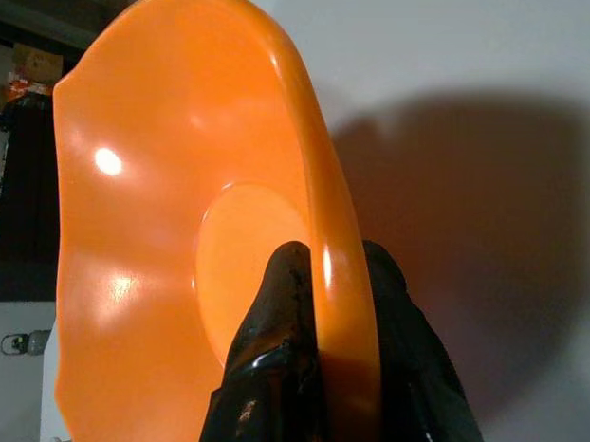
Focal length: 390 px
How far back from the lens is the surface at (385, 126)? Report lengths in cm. Roughly 15.8 centimeters.
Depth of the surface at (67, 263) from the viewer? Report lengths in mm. Maybe 195 millimeters.
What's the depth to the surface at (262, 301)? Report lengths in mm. It's 71 millimeters away.
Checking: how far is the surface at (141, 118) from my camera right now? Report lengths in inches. The camera is 6.4 inches from the surface at (141, 118).
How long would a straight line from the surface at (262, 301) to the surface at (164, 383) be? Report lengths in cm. About 14.6 centimeters apart.
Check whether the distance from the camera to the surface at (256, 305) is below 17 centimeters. Yes
